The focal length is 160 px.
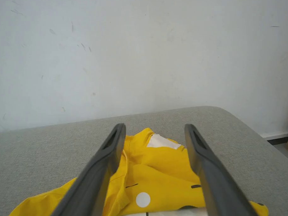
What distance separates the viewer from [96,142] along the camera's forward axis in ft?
1.188

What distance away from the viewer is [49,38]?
481mm

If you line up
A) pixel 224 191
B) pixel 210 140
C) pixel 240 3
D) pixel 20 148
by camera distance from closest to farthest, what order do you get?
pixel 224 191, pixel 210 140, pixel 20 148, pixel 240 3

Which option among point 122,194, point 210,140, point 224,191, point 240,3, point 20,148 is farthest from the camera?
point 240,3

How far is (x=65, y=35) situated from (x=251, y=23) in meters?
0.596

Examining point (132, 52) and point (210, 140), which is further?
point (132, 52)

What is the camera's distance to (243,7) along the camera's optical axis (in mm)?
457

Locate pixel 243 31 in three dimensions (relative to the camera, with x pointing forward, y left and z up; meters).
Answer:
(0.491, -0.334, 0.258)

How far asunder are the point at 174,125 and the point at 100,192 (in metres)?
0.345

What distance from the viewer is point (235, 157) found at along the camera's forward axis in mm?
285

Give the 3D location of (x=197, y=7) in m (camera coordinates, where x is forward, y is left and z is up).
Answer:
(0.457, -0.162, 0.307)

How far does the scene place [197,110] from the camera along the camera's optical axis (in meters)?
0.480

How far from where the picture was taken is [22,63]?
51.2cm

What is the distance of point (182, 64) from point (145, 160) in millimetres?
389

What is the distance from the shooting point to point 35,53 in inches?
19.61

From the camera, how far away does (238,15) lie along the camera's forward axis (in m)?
0.469

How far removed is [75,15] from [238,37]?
1.711 feet

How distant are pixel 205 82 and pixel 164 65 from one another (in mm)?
175

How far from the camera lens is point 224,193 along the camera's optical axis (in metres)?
0.059

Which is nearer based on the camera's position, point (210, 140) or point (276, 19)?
point (210, 140)

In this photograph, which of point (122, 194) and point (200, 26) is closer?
point (122, 194)

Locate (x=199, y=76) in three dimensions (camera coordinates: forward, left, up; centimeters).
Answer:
(56.1, -20.6, 11.6)

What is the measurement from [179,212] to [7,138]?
19.16 inches
